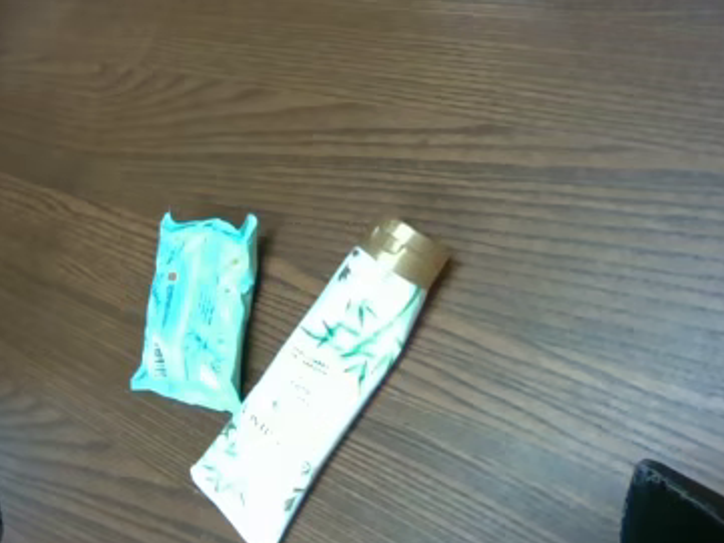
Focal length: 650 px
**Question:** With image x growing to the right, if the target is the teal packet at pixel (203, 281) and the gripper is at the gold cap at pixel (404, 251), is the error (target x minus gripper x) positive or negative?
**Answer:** negative

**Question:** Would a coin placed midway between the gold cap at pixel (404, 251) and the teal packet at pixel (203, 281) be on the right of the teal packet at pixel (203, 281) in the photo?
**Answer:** yes

